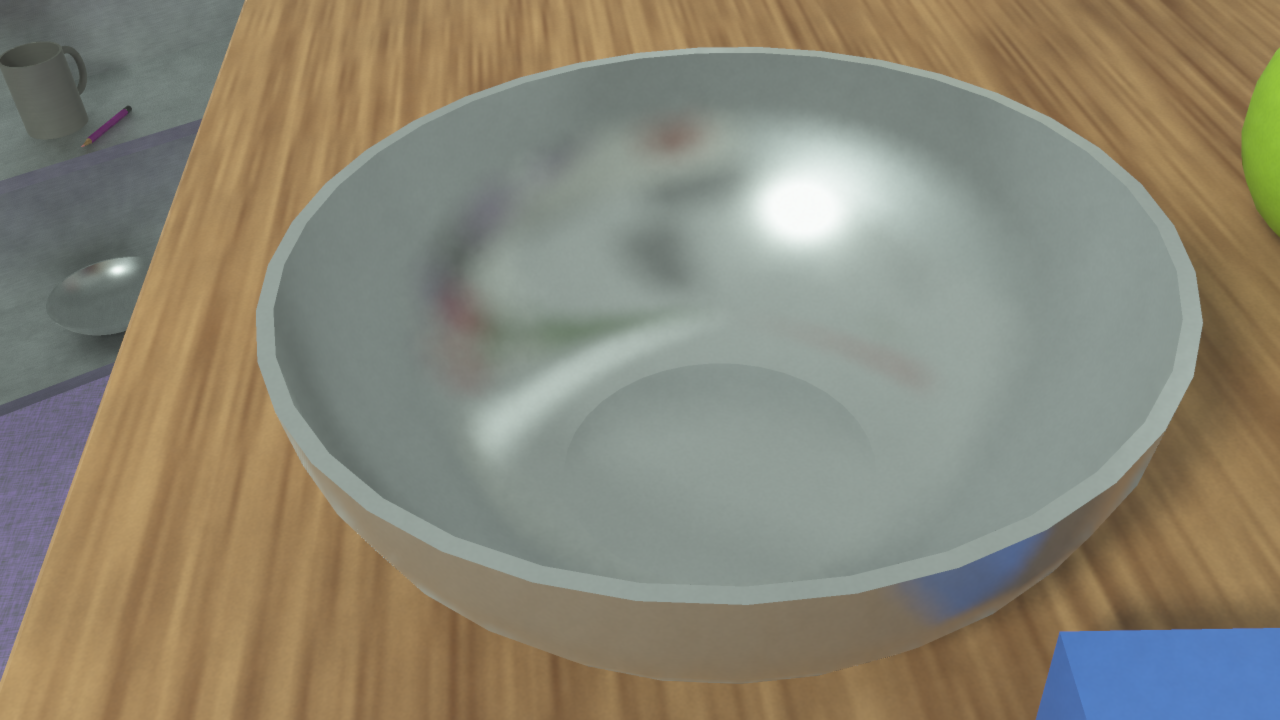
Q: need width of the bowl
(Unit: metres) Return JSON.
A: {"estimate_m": 0.148}
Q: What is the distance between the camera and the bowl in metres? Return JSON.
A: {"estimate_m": 0.278}
